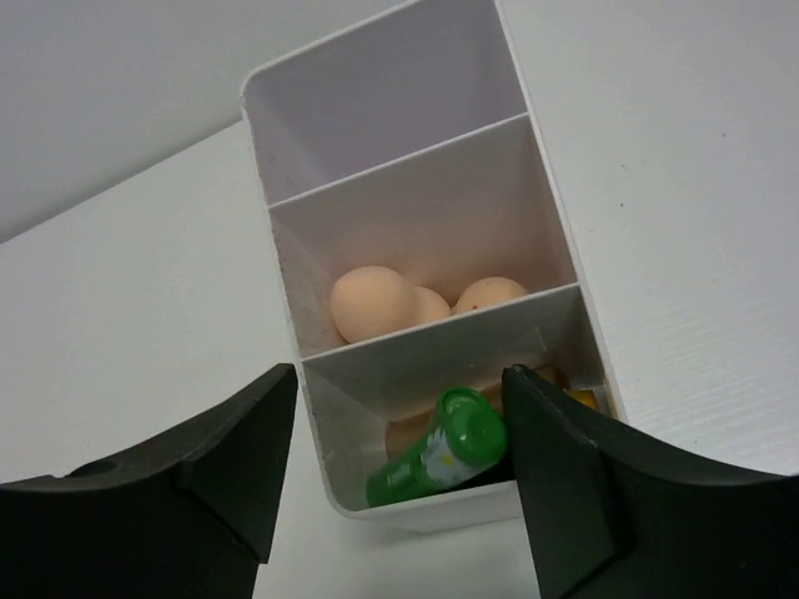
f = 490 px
Does the green tube sit on the left-hand side of the gripper in this picture?
1) Yes 2) No
2

How far must I translate sideways so my jaws align with the white box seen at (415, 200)?
Right: 0.6 cm.

Tell me the distance from the viewpoint to the white box.
1) 31.1 cm 2) 17.8 cm
2

